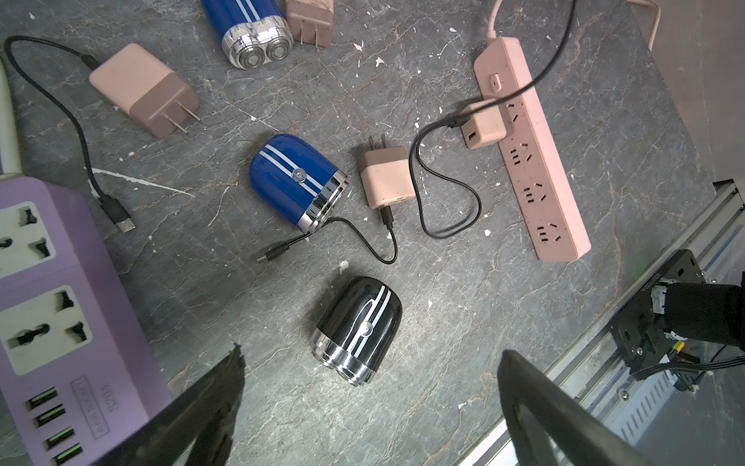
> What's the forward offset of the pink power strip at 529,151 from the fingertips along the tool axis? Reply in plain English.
Around 0.212 m to go.
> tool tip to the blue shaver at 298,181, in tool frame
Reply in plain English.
Go 0.053 m left, 0.026 m up and 0.123 m forward.
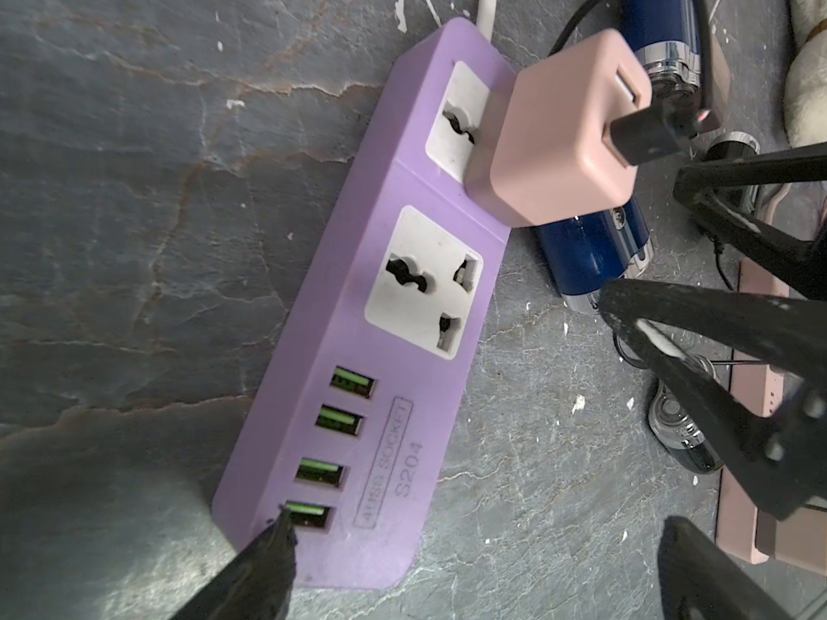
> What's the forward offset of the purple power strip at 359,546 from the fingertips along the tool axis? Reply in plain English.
Around 0.013 m to go.
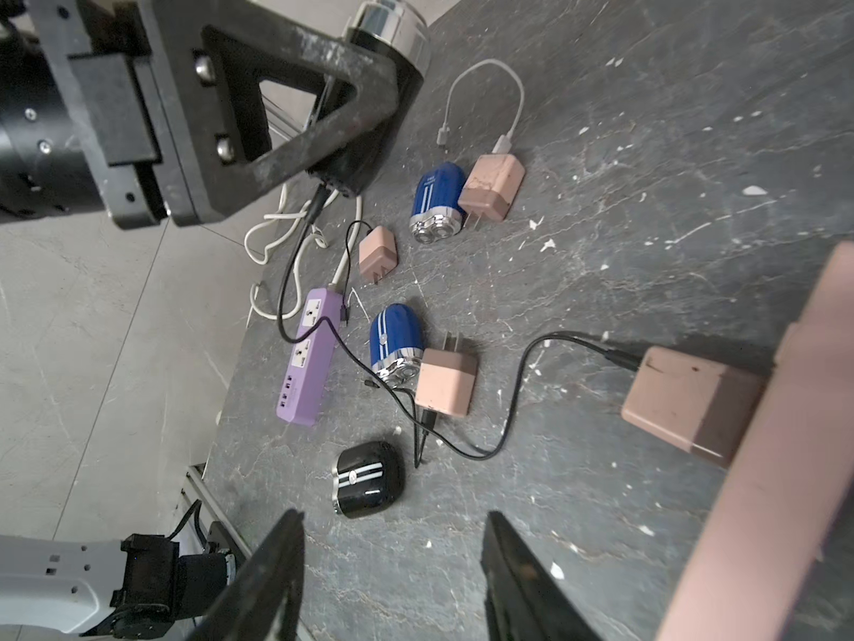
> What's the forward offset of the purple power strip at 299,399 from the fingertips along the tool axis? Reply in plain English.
Around 0.280 m to go.
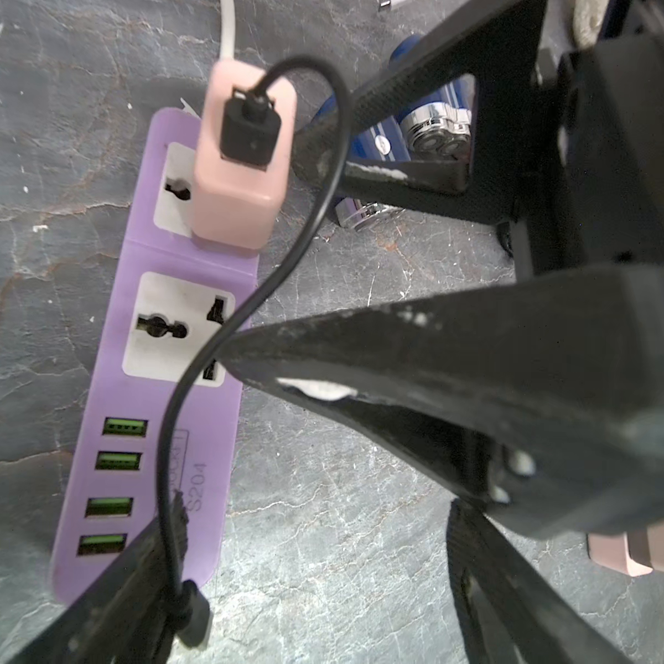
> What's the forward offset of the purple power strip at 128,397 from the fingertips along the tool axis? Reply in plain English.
Around 0.045 m to go.
